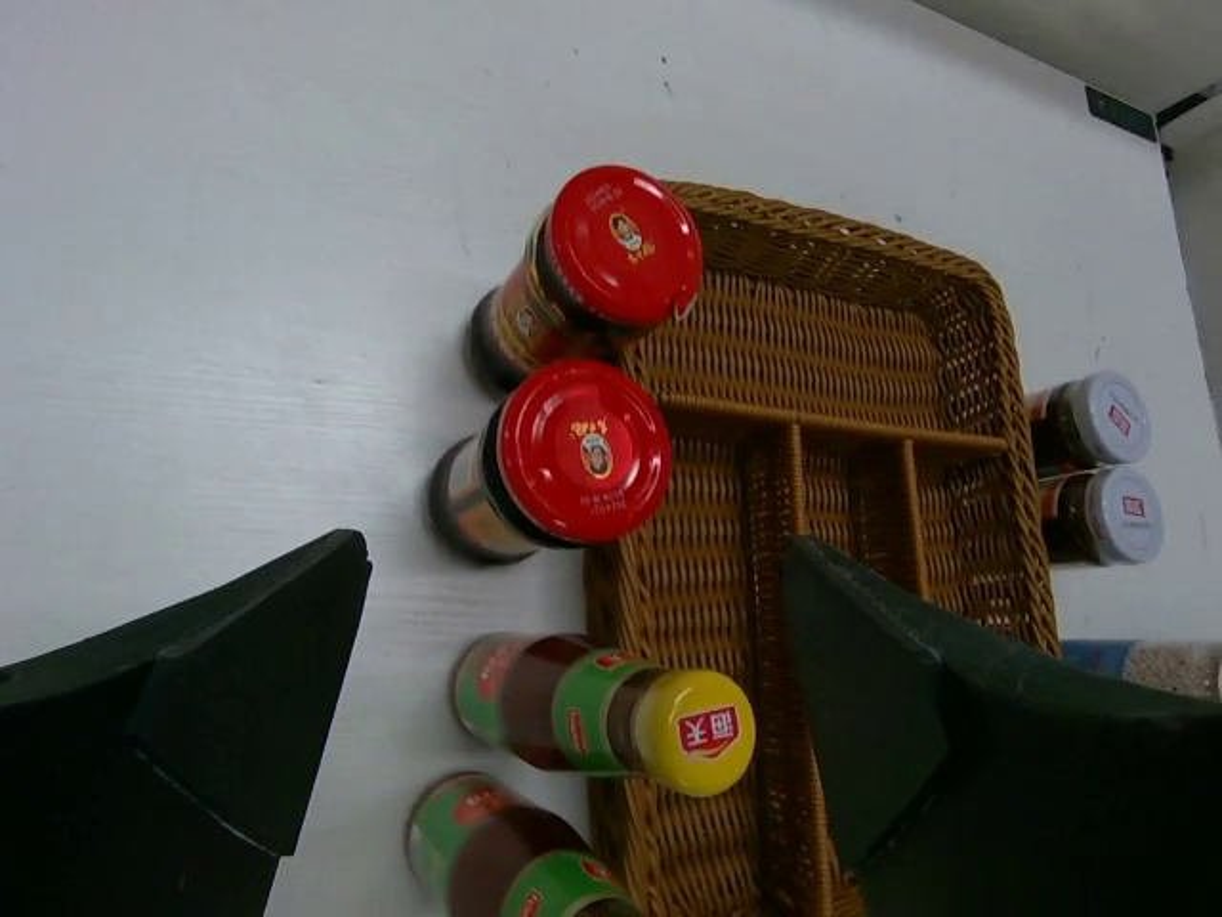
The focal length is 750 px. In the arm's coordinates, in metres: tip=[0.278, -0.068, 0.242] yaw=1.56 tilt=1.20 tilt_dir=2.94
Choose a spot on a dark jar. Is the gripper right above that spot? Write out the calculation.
Dark jar: pixel (1100, 514)
Spot straight below the gripper: (368, 620)
Error right in the picture ≈ 0.404 m
Error up in the picture ≈ 0.069 m
Picture right, in the arm's axes = (cos(yaw), sin(yaw)) = (cos(1.56), sin(1.56)) = (0.011, 1.000)
Picture up, in the arm's axes = (-sin(yaw), cos(yaw)) = (-1.000, 0.011)
Move = error right * picture right + error up * picture up = 0.404 * (0.011, 1.000) + 0.069 * (-1.000, 0.011) = (-0.065, 0.405) m
Target = tip + move = (0.278, -0.068) + (-0.065, 0.405) = (0.213, 0.337) m
Distance to move = sqrt((-0.065)^2 + 0.405^2) = 0.410 m
Lined up (within 0.02 m)? 0.410 >= 0.02, so no
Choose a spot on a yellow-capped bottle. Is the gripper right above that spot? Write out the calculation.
Yellow-capped bottle: pixel (566, 702)
Spot straight below the gripper: (368, 620)
Error right in the picture ≈ 0.043 m
Error up in the picture ≈ -0.033 m
Picture right, in the arm's axes = (cos(yaw), sin(yaw)) = (cos(1.56), sin(1.56)) = (0.011, 1.000)
Picture up, in the arm's axes = (-sin(yaw), cos(yaw)) = (-1.000, 0.011)
Move = error right * picture right + error up * picture up = 0.043 * (0.011, 1.000) + (-0.033) * (-1.000, 0.011) = (0.033, 0.043) m
Target = tip + move = (0.278, -0.068) + (0.033, 0.043) = (0.311, -0.025) m
Distance to move = sqrt(0.033^2 + 0.043^2) = 0.054 m
Lined up (within 0.02 m)? 0.054 >= 0.02, so no
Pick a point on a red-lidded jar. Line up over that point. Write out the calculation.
Red-lidded jar: pixel (566, 469)
Spot straight below the gripper: (368, 620)
Error right in the picture ≈ 0.040 m
Error up in the picture ≈ 0.044 m
Picture right, in the arm's axes = (cos(yaw), sin(yaw)) = (cos(1.56), sin(1.56)) = (0.011, 1.000)
Picture up, in the arm's axes = (-sin(yaw), cos(yaw)) = (-1.000, 0.011)
Move = error right * picture right + error up * picture up = 0.040 * (0.011, 1.000) + 0.044 * (-1.000, 0.011) = (-0.044, 0.040) m
Target = tip + move = (0.278, -0.068) + (-0.044, 0.040) = (0.234, -0.028) m
Distance to move = sqrt((-0.044)^2 + 0.040^2) = 0.059 m
Lined up before moving (within 0.02 m)? 0.059 >= 0.02, so no
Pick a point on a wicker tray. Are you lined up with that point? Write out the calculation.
Wicker tray: pixel (837, 390)
Spot straight below the gripper: (368, 620)
Error right in the picture ≈ 0.282 m
Error up in the picture ≈ 0.157 m
Picture right, in the arm's axes = (cos(yaw), sin(yaw)) = (cos(1.56), sin(1.56)) = (0.011, 1.000)
Picture up, in the arm's axes = (-sin(yaw), cos(yaw)) = (-1.000, 0.011)
Move = error right * picture right + error up * picture up = 0.282 * (0.011, 1.000) + 0.157 * (-1.000, 0.011) = (-0.154, 0.284) m
Target = tip + move = (0.278, -0.068) + (-0.154, 0.284) = (0.124, 0.216) m
Distance to move = sqrt((-0.154)^2 + 0.284^2) = 0.323 m
Lined up (within 0.02 m)? 0.323 >= 0.02, so no
